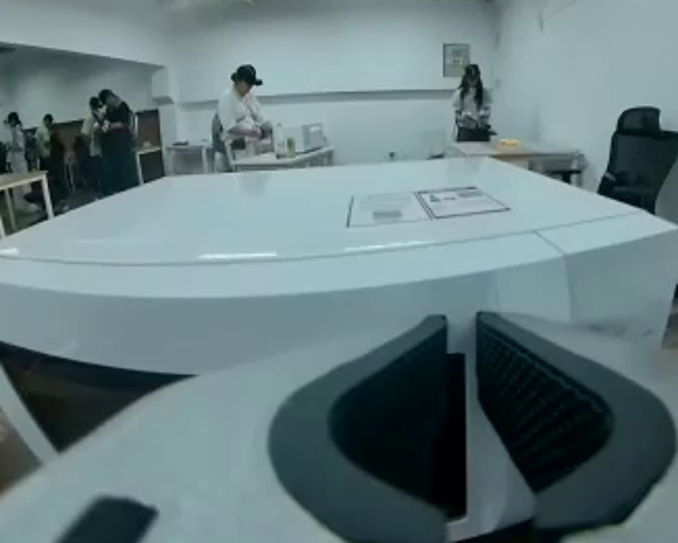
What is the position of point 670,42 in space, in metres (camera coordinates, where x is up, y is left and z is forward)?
(1.173, -1.797, 0.759)

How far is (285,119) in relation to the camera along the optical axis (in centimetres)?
482.3

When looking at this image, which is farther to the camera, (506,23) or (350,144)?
(350,144)

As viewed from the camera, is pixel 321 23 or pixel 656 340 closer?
pixel 656 340

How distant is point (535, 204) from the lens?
15.8 cm

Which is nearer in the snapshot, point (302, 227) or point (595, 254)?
point (595, 254)

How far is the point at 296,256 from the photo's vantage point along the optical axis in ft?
0.458

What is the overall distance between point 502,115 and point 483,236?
4868mm

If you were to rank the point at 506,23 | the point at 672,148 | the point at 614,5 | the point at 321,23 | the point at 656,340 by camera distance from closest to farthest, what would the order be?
1. the point at 656,340
2. the point at 672,148
3. the point at 614,5
4. the point at 506,23
5. the point at 321,23

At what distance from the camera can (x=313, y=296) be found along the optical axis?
0.121 meters

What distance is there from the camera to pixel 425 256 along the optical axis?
0.411ft

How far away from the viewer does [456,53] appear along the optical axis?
12.498 ft

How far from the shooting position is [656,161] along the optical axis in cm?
103.3

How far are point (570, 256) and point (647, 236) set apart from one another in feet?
0.147

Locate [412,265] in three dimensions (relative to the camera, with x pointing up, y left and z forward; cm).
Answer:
(0.2, -2.8, 12.2)

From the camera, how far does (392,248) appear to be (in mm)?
135

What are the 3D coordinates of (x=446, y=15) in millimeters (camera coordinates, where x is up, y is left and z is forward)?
(3869, -1410, 3534)

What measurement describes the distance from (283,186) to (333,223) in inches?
5.25

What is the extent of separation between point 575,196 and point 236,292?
0.655ft

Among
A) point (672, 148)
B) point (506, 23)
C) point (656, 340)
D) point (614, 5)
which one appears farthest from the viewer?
point (506, 23)

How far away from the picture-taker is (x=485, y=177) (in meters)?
0.238

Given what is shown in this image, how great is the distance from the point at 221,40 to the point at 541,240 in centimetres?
588.2

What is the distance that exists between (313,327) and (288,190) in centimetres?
16.7
